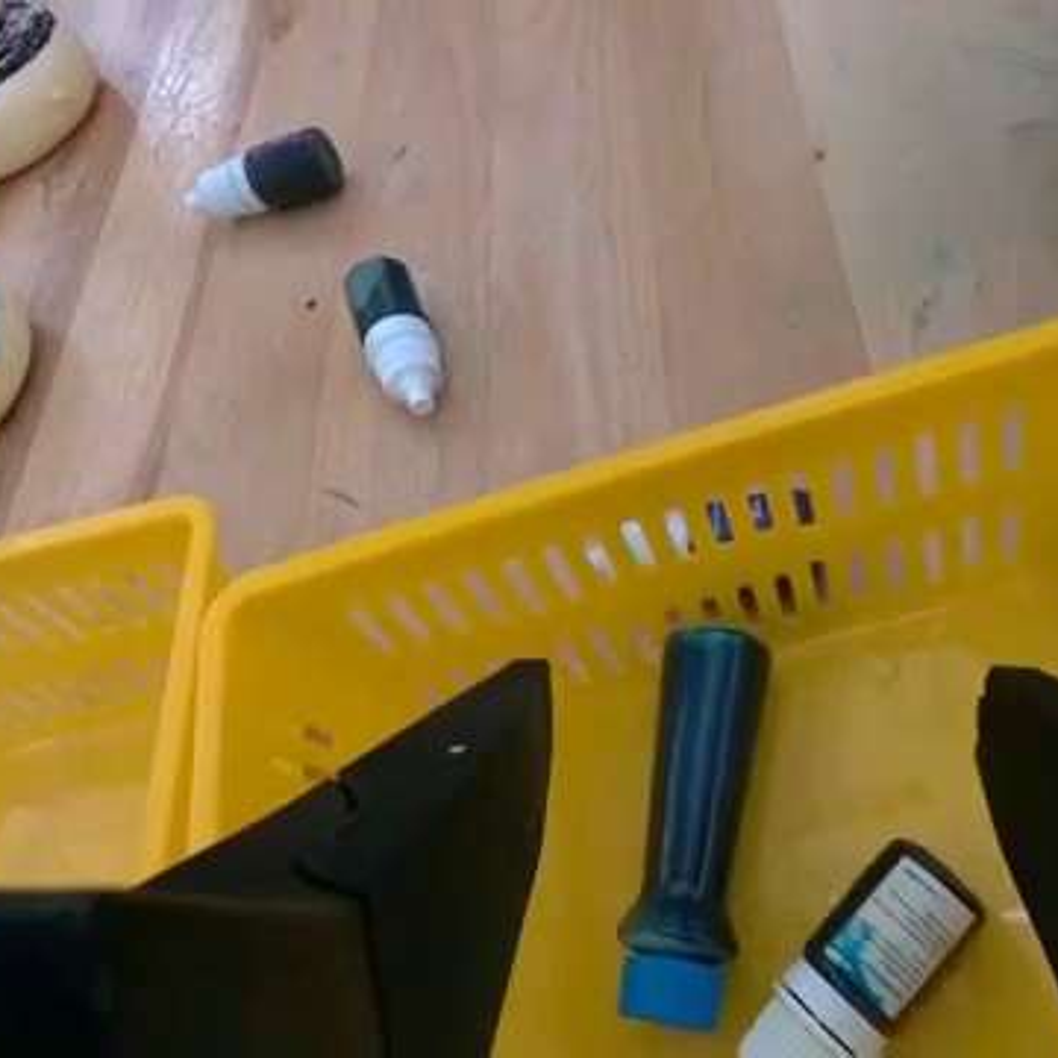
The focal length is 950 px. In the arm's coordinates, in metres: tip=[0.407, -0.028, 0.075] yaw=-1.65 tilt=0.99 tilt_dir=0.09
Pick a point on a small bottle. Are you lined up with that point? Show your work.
Small bottle: at (865, 947)
Spot straight below the gripper: (828, 863)
Error right in the picture ≈ 0.005 m
Error up in the picture ≈ -0.017 m
Picture right, in the arm's axes = (cos(yaw), sin(yaw)) = (cos(-1.65), sin(-1.65)) = (-0.079, -0.997)
Picture up, in the arm's axes = (-sin(yaw), cos(yaw)) = (0.997, -0.079)
Move = error right × picture right + error up × picture up = 0.005 × (-0.079, -0.997) + (-0.017) × (0.997, -0.079) = (-0.017, -0.004) m
New position = tip + move = (0.407, -0.028) + (-0.017, -0.004) = (0.390, -0.032) m
Length of the move = √((-0.017)² + (-0.004)²) = 0.017 m
Lined up (within 0.02 m)? 0.017 < 0.02, so yes
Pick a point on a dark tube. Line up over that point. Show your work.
Dark tube: at (686, 815)
Spot straight below the gripper: (828, 863)
Error right in the picture ≈ -0.021 m
Error up in the picture ≈ 0.005 m
Picture right, in the arm's axes = (cos(yaw), sin(yaw)) = (cos(-1.65), sin(-1.65)) = (-0.079, -0.997)
Picture up, in the arm's axes = (-sin(yaw), cos(yaw)) = (0.997, -0.079)
Move = error right × picture right + error up × picture up = -0.021 × (-0.079, -0.997) + 0.005 × (0.997, -0.079) = (0.007, 0.021) m
New position = tip + move = (0.407, -0.028) + (0.007, 0.021) = (0.414, -0.007) m
Length of the move = √(0.007² + 0.021²) = 0.022 m
Lined up already (within 0.02 m)? 0.022 ≥ 0.02, so no
